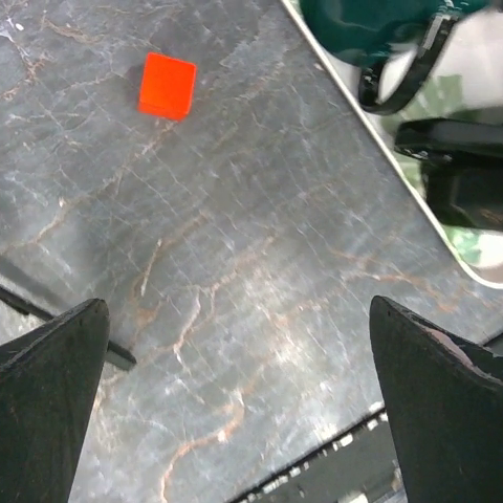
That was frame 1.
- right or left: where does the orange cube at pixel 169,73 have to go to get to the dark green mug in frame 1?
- Right
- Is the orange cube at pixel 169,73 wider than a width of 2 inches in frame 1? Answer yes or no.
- No
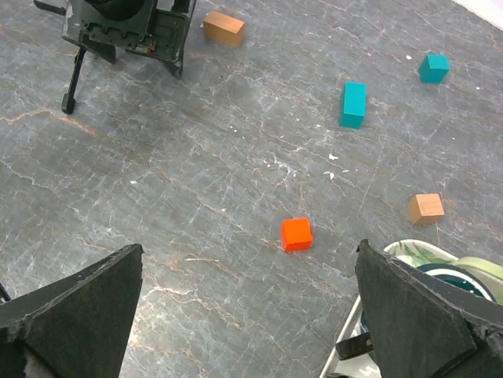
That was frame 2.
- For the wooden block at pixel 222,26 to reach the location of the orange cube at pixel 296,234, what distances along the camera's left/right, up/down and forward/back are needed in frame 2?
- Right by 3.2 inches, then down by 10.3 inches, then back by 4.6 inches
